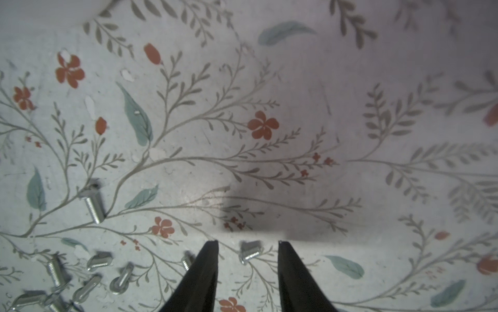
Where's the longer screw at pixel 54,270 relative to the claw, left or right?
Left, judging by the image.
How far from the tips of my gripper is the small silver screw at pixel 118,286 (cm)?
10.2 cm, roughly.
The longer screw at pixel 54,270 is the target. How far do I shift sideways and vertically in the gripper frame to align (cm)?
Move 14.5 cm left and 4.4 cm down.
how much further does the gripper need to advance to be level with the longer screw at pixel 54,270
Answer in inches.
0.6 in ahead.
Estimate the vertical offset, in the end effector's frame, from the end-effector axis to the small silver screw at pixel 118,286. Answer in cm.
The gripper should go 4.5 cm down.
